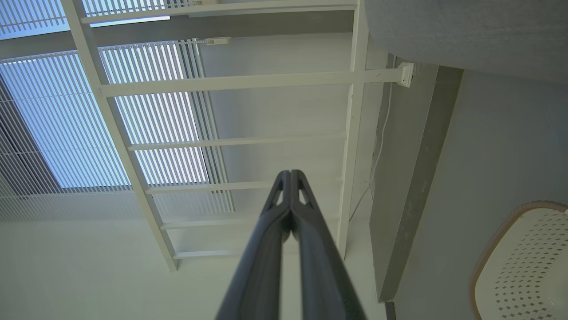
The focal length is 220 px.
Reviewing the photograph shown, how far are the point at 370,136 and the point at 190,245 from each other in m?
1.06

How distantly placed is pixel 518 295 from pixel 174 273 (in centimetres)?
128.7

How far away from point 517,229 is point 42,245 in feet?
6.58

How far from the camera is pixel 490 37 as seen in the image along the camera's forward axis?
16.5 centimetres

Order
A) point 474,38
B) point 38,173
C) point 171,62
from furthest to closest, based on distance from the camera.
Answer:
point 38,173
point 171,62
point 474,38

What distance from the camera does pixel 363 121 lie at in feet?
3.22

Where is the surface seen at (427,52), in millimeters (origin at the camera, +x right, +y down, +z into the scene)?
(175, -130, 258)

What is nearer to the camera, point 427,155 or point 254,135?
point 427,155

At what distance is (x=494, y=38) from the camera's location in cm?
16.3

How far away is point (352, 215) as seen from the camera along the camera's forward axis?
3.558ft

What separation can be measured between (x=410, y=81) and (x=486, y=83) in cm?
20.7

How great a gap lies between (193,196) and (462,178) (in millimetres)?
1070

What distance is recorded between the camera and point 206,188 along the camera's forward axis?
3.019 ft

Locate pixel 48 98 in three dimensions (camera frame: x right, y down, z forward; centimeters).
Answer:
(-107.2, -27.8, 94.0)

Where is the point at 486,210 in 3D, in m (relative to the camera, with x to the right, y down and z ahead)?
(0.496, 0.125, 0.513)

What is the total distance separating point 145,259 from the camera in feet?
3.76

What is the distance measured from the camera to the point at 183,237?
115.4cm

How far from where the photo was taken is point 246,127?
1.00m

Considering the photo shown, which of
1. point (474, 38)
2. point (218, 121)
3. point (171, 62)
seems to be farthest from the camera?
point (218, 121)

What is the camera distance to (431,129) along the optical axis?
0.62 m

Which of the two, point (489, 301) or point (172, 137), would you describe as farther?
point (172, 137)

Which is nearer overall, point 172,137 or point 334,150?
point 172,137

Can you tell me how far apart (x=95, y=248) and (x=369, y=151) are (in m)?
1.57
